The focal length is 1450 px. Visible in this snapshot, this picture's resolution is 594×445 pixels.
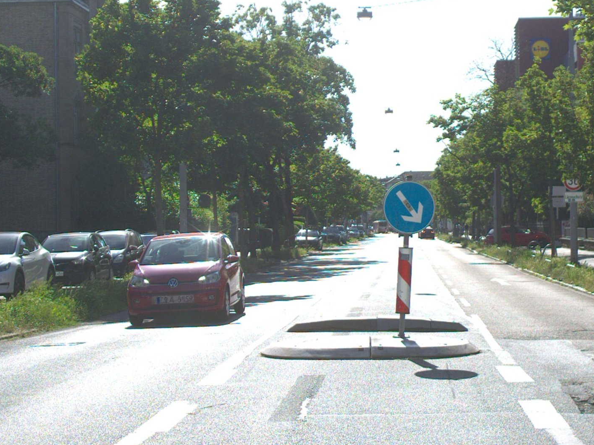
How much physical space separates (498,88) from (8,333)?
5847 centimetres

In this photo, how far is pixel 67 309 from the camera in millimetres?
25067

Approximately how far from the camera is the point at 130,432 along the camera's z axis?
1050cm

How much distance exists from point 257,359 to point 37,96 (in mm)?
58922

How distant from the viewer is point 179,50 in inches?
1410

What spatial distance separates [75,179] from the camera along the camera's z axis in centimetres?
7321

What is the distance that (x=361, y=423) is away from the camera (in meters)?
10.8

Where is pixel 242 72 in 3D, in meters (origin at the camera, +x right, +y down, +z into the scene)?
(-1.39, -3.82, 36.97)

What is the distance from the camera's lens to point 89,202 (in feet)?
248

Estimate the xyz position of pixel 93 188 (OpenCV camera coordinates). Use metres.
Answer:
(-10.65, -1.75, 75.97)

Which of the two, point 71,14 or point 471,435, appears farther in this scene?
point 71,14

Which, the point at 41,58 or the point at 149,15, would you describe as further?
the point at 41,58

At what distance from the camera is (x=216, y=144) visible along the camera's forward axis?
39.7 metres

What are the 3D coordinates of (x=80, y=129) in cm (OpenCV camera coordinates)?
(-1090, -467, 7310)

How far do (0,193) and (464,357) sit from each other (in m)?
60.2

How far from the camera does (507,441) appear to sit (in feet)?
32.1

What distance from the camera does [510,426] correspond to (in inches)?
407

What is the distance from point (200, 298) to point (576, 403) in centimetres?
1254

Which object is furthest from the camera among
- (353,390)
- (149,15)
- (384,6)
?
(384,6)

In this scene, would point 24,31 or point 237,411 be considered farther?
point 24,31

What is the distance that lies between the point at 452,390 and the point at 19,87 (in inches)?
2494

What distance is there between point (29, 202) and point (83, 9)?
33.0 feet

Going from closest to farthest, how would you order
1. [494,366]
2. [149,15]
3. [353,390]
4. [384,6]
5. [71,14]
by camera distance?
[353,390], [494,366], [149,15], [384,6], [71,14]
